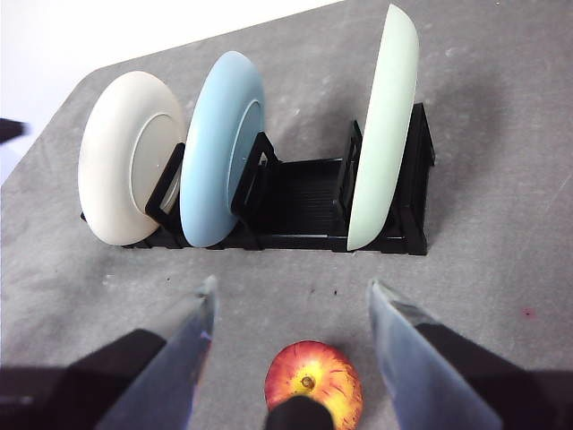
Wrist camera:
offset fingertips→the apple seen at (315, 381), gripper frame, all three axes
right by 16 mm; down by 147 mm; forward by 115 mm
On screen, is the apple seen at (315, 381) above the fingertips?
no
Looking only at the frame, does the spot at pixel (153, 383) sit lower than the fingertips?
yes
